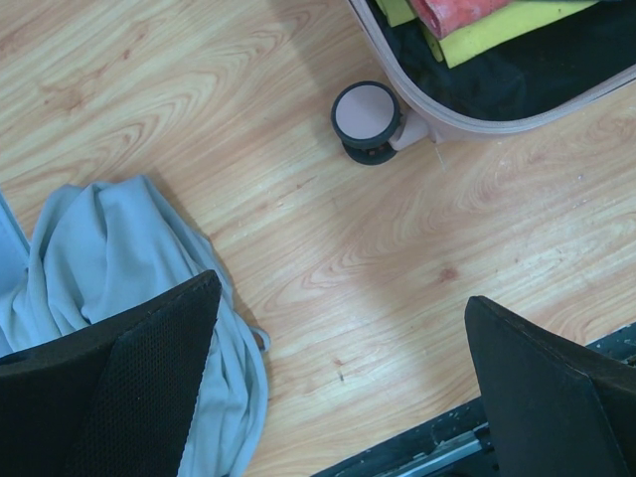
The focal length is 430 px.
I want to know how far the luggage wheel located at (x=366, y=117) is from the camera.
(A) 1.24 m
(B) 0.33 m
(C) 0.64 m
B
Tell me the distance between the spot at (x=101, y=234) and the luggage wheel located at (x=366, y=117).
(A) 0.24 m
(B) 0.15 m
A
Is the spot at (x=596, y=84) farther from the camera than the spot at (x=101, y=234), or is it the other way around?
(A) the spot at (x=101, y=234)
(B) the spot at (x=596, y=84)
A
